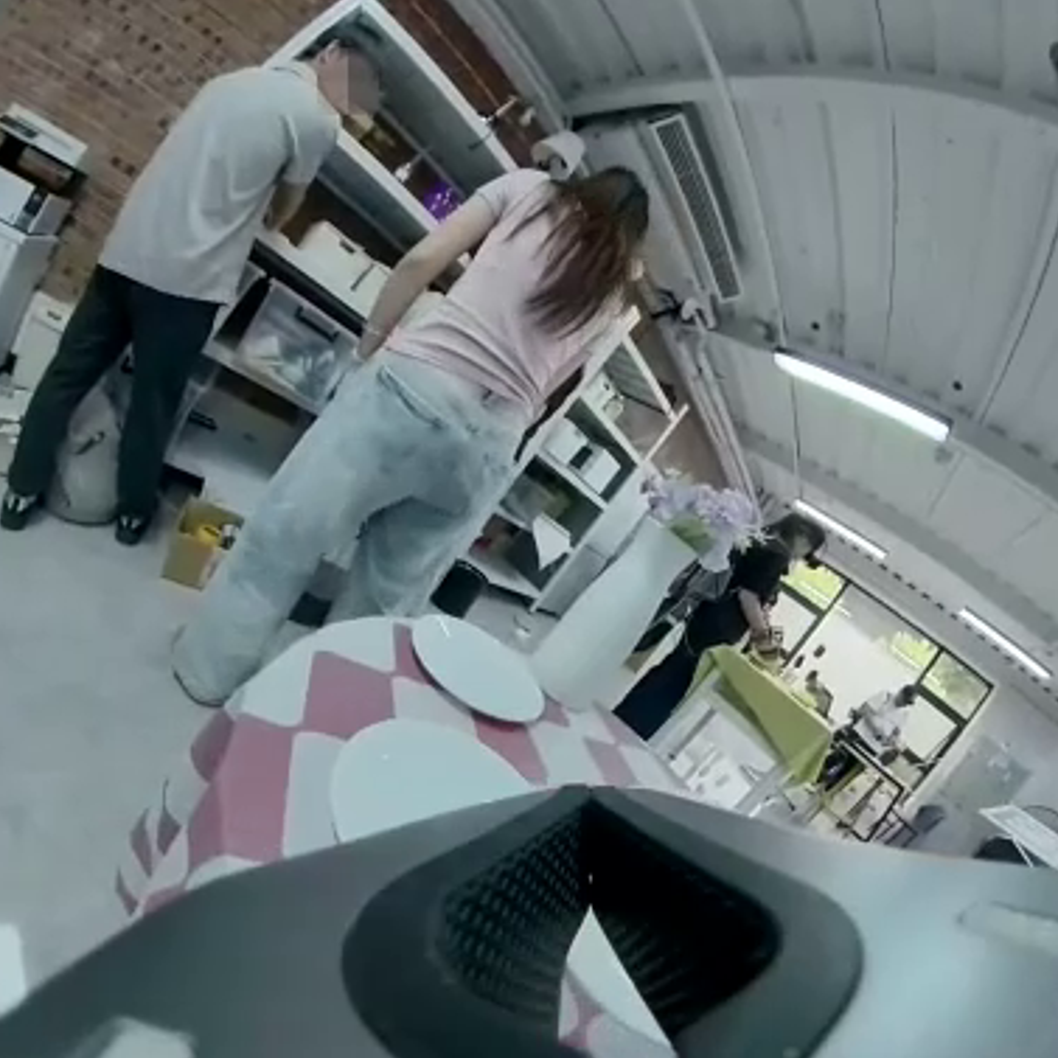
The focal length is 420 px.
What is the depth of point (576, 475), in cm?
267.7
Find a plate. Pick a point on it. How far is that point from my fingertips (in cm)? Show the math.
Where the fingertips would meet: at (615, 786), depth ≈ 11.0 cm
Plate: at (464, 660), depth ≈ 40.6 cm
Ahead = object depth - fingertip depth = 40.6 - 11.0 = 29.6 cm
Right of the fingertips ≈ -12.8 cm
Down from the fingertips ≈ 1.6 cm
Distance = sqrt(ahead^2 + right^2 + down^2) = sqrt(29.6^2 + (-12.8)^2 + 1.6^2) = 32.3 cm
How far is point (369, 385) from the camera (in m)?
0.667
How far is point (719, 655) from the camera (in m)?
1.793
